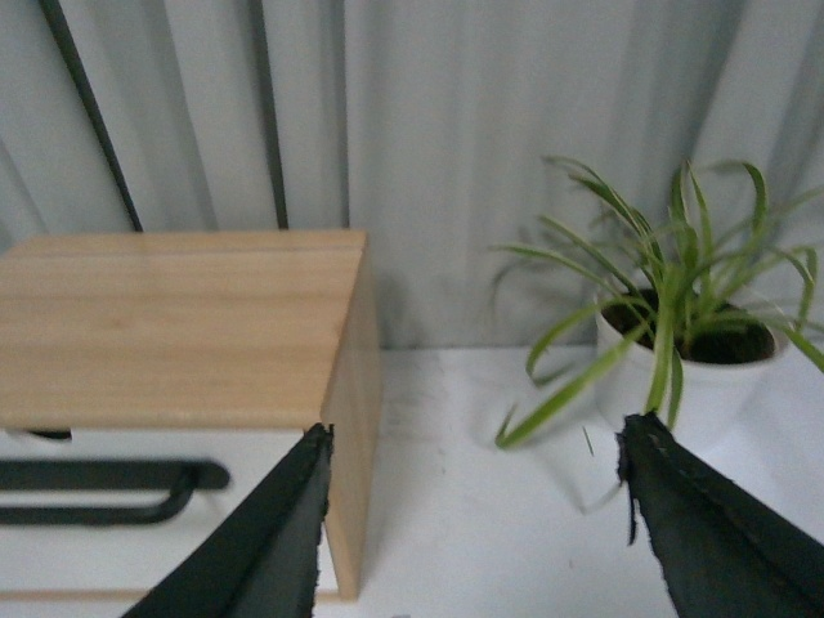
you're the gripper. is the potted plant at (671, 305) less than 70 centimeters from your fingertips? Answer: Yep.
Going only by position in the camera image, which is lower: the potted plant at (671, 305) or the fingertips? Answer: The fingertips.
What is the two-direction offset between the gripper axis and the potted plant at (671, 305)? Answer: Right by 22.8 centimeters and down by 15.6 centimeters.
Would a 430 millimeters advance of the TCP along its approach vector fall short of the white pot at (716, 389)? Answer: Nope.
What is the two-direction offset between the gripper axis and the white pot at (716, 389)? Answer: Right by 26.2 centimeters and down by 21.5 centimeters.
